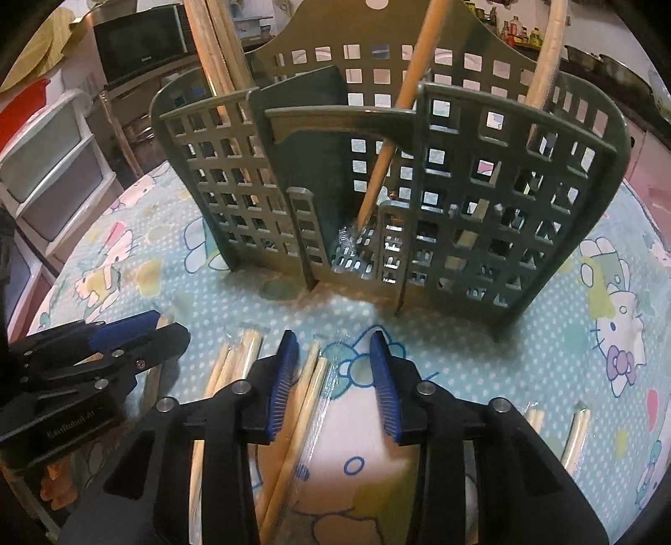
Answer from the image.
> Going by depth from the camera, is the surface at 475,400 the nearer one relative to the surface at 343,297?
Yes.
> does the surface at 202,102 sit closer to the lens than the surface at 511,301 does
Yes.
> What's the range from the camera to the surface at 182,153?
10 cm.
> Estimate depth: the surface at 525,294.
The depth is 9 cm.
